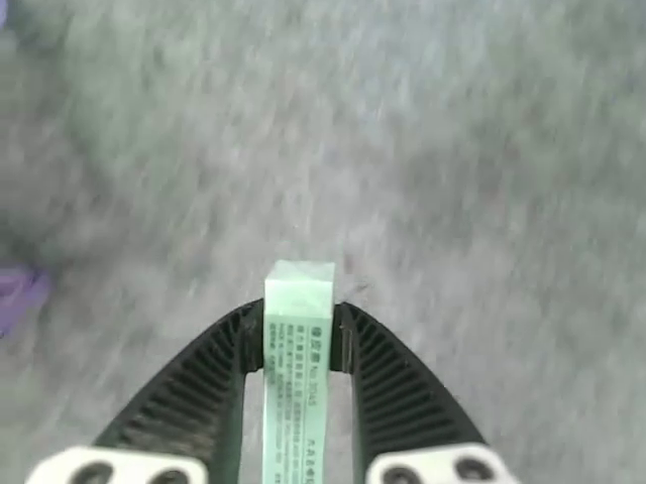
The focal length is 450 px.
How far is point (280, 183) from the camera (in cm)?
19.1
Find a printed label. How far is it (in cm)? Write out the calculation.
Pixel: (295, 404)
Endpoints: (264, 371), (327, 373)
Size in pixels = √((327 - 264)² + (373 - 371)²) = 63 px
Actual size ≈ 1.8 cm
Depth = focal length × actual size / size in pixels = 450 × 1.8 / 63 = 12.9 cm
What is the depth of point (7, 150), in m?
0.182
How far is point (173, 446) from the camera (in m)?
0.079
